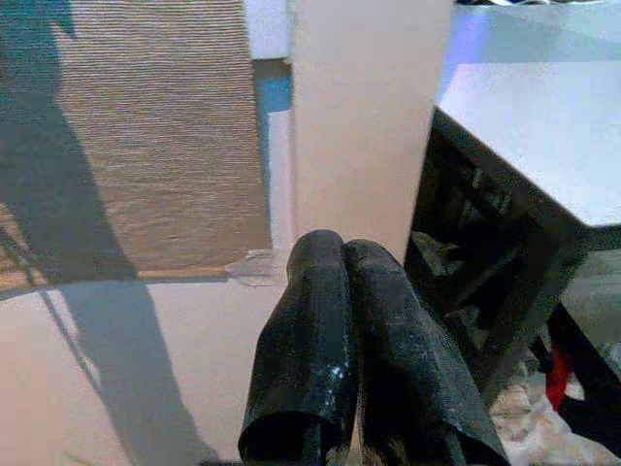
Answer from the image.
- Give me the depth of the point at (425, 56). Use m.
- 0.240 meters
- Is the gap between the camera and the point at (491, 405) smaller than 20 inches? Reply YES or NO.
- YES
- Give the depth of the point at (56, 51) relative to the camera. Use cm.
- 21.2 centimeters
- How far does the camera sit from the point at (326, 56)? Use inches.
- 9.1 inches
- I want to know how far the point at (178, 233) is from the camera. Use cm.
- 30.2 centimeters
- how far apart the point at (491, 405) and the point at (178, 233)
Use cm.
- 34.5 centimeters
